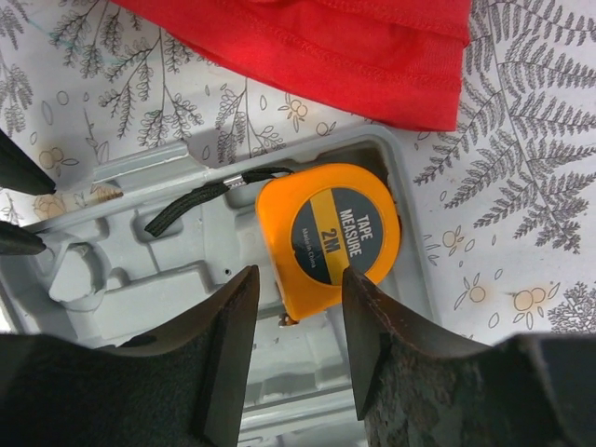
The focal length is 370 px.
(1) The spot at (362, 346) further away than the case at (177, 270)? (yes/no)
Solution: no
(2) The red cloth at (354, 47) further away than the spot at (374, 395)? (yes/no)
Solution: yes
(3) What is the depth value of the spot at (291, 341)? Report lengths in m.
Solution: approx. 0.180m
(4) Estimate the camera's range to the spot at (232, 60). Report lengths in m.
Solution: approx. 0.155m
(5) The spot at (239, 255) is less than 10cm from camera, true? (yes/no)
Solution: no
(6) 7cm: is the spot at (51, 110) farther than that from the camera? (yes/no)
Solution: yes
